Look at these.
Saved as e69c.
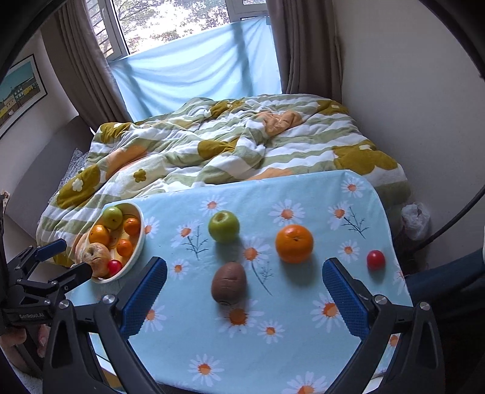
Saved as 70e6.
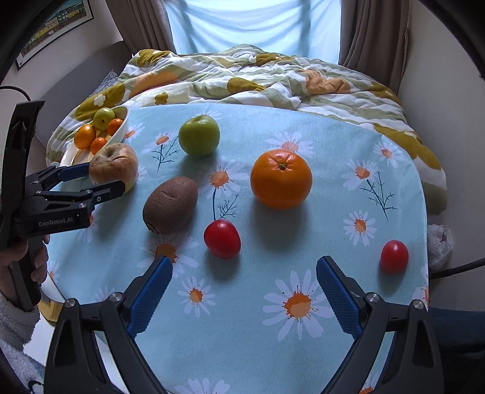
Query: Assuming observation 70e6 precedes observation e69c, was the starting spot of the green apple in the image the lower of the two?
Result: No
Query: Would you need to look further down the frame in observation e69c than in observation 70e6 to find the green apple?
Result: Yes
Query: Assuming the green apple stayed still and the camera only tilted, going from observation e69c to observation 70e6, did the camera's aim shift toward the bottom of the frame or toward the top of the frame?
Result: Toward the bottom of the frame
